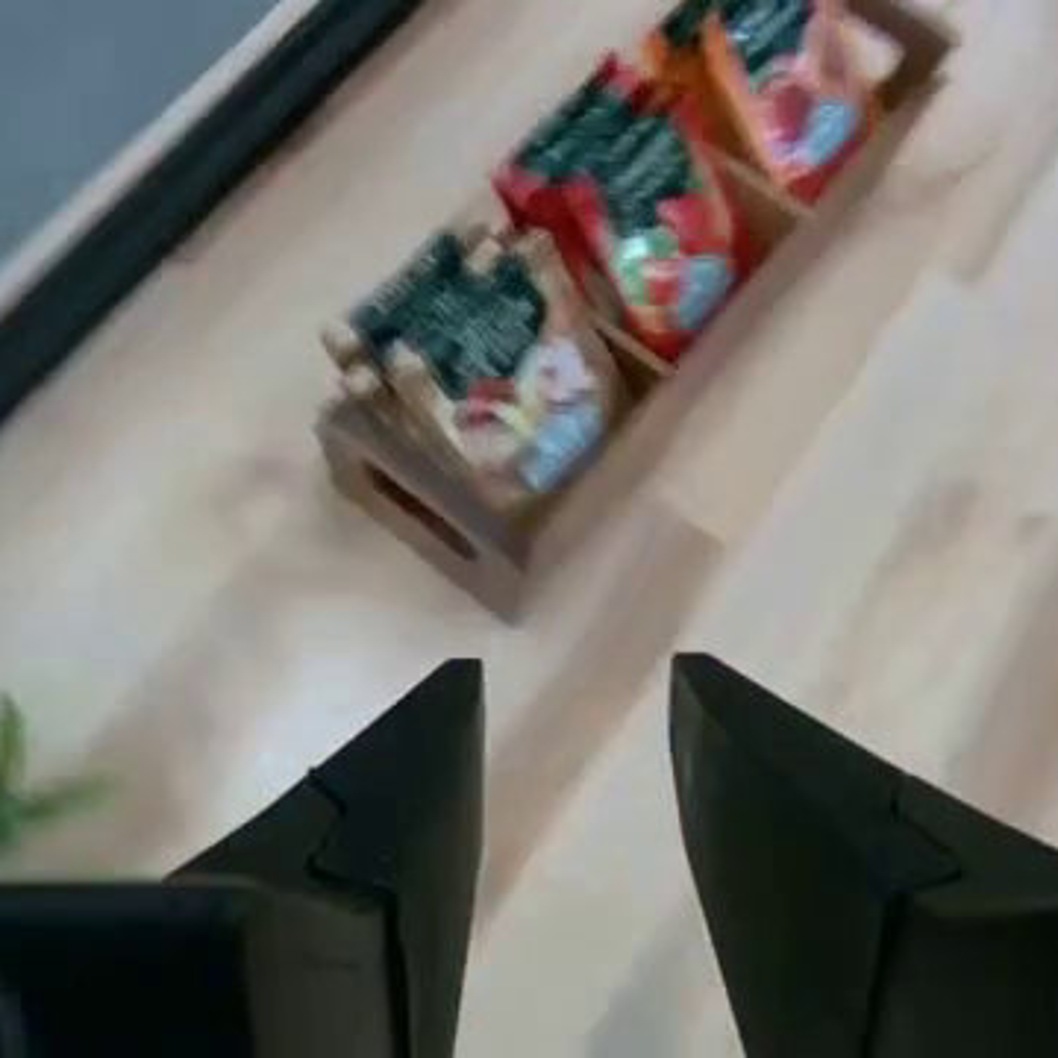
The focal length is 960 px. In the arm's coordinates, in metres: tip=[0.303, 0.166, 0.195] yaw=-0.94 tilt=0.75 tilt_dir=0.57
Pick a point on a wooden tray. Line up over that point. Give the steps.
Wooden tray: pixel (495, 553)
Going straight down, the gripper lands at: (498, 854)
Gap right in the picture ~ -0.004 m
Gap up in the picture ~ 0.077 m
Picture right, in the arm's axes = (cos(yaw), sin(yaw)) = (cos(-0.94), sin(-0.94)) = (0.590, -0.808)
Picture up, in the arm's axes = (-sin(yaw), cos(yaw)) = (0.808, 0.590)
Move = gap right * picture right + gap up * picture up = -0.004 * (0.590, -0.808) + 0.077 * (0.808, 0.590) = (0.060, 0.049) m
Target = tip + move = (0.303, 0.166) + (0.060, 0.049) = (0.363, 0.215) m
Length of the move = sqrt(0.060**2 + 0.049**2) = 0.077 m
Already lined up (within 0.02 m)? 0.077 >= 0.02, so no
